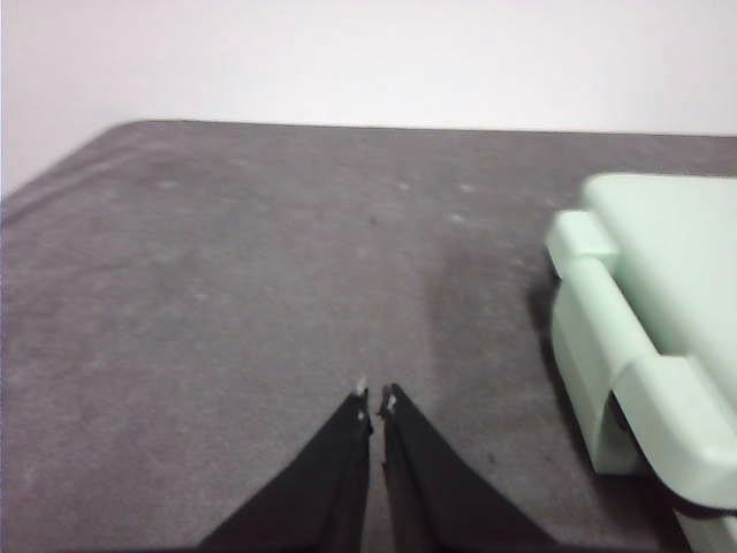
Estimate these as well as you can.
What depth does the camera see the surface at (37, 315) at?
1. 342 millimetres
2. 678 millimetres
1
How far does the camera sit from the surface at (540, 330)?
1. 216 millimetres
2. 337 millimetres
2
From where this photo was taken, how far away is the surface at (630, 282)?
1. 153 millimetres
2. 249 millimetres
2
From the camera, how far is the surface at (332, 484)?
1. 80 millimetres
2. 56 millimetres
1
What distance separates the surface at (696, 522) from the surface at (540, 330)?
1. 162 millimetres
2. 320 millimetres
1
In terms of depth, which comes first from the camera: the surface at (274, 429) or the surface at (696, 522)?
1. the surface at (274, 429)
2. the surface at (696, 522)
2
